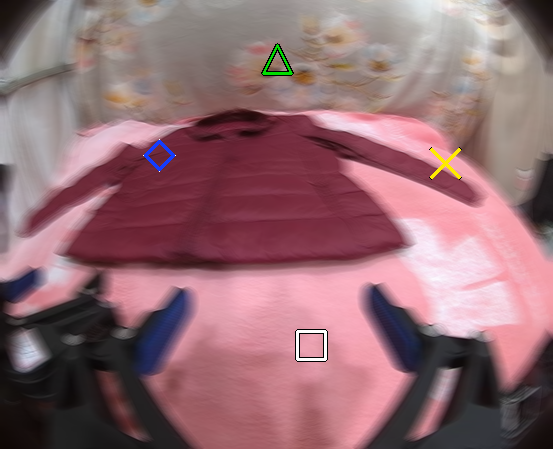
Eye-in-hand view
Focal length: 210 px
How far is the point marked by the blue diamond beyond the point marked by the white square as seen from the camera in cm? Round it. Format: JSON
{"estimate_cm": 31}
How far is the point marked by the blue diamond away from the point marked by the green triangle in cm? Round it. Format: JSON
{"estimate_cm": 49}
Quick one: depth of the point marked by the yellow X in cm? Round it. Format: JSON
{"estimate_cm": 50}
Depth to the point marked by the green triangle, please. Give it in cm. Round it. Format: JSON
{"estimate_cm": 56}
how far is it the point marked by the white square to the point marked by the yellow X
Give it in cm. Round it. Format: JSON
{"estimate_cm": 68}
